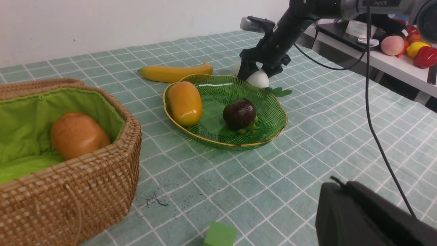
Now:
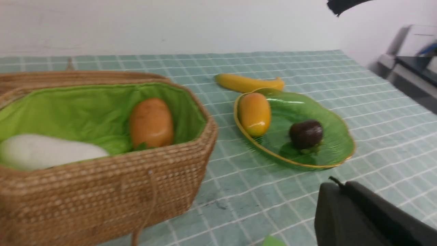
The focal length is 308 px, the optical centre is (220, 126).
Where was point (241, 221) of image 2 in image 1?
[186, 213]
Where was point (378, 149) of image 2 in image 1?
[310, 116]
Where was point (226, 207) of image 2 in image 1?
[168, 203]
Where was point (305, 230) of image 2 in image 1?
[251, 207]
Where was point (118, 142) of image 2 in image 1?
[36, 161]
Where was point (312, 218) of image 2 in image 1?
[257, 195]
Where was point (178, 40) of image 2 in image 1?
[94, 38]
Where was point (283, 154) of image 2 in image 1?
[221, 137]
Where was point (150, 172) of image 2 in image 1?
[67, 187]
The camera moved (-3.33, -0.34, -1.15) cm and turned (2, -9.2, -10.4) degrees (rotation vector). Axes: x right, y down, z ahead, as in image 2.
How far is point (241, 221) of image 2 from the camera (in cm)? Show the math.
In image 1: (186, 213)
Lens distortion: small
Without the rotation = (186, 213) rotated by (-2, 9.2, 10.4) degrees = (219, 221)
Shift in x = 219 − 241 = -22 px
Pixels from centre = 219 − 220 = -1 px
Depth = (focal length × move right − pixels from centre × move ahead) / shift = (308 × (-3.33) − (-1) × (-1.15)) / (-22) = (-1025.64 − 1.15) / (-22) = -1026.79 / (-22) = 46.7 cm
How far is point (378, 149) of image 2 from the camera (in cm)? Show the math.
In image 1: (310, 116)
Lens distortion: small
Without the rotation = (310, 116) rotated by (-2, 9.2, 10.4) degrees = (366, 149)
Shift in x = 366 − 378 = -12 px
Pixels from centre = 366 − 220 = 146 px
Depth = (focal length × move right − pixels from centre × move ahead) / shift = (308 × (-3.33) − 146 × (-1.15)) / (-12) = (-1025.64 − (-167.9)) / (-12) = -857.74 / (-12) = 71.5 cm
